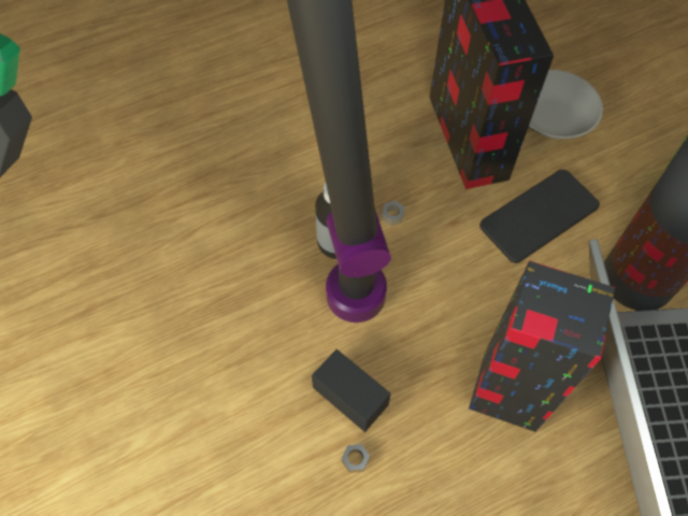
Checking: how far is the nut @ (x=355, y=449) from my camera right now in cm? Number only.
75.1

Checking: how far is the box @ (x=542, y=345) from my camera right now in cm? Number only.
59.2

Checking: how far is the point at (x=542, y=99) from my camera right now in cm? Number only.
98.8

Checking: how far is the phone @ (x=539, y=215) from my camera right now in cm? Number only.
89.2

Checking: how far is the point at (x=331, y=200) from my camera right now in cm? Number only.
64.2

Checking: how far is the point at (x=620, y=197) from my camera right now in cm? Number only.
91.6

